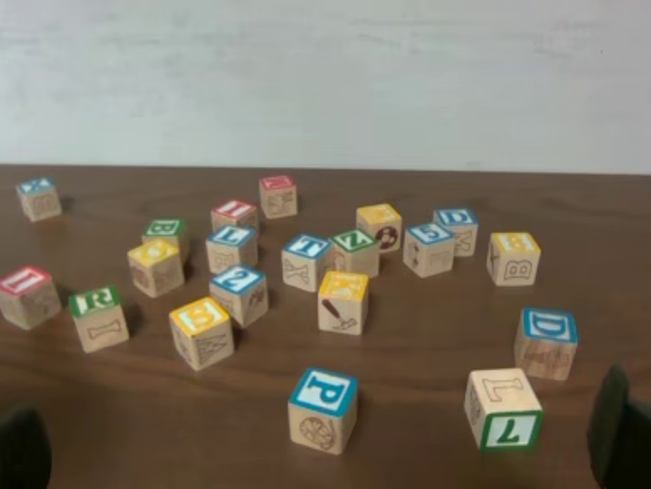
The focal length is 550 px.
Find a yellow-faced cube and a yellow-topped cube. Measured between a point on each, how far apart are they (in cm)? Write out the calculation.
Yellow-faced cube: at (203, 332), depth ≈ 33.7 cm
Yellow-topped cube: at (343, 290), depth ≈ 36.8 cm
Difference across the image ≈ 9.2 cm
Depth difference = 36.8 - 33.7 = 3.1 cm
Total distance = √(difference across the image² + depth difference²) = √(9.2² + 3.1²) = 9.7 cm
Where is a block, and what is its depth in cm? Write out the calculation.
Position in the image: (322, 406)
Edge pixels: (311, 448), (333, 372)
Span in pixels = √((333 - 311)² + (448 - 372)²) = 79 px
Physical span ≈ 4.2 cm
Distance = focal length × physical span / span in pixels = 550 × 4.2 / 79 = 29.2 cm
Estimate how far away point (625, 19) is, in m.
0.515
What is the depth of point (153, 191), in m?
0.585
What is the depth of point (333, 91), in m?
0.577
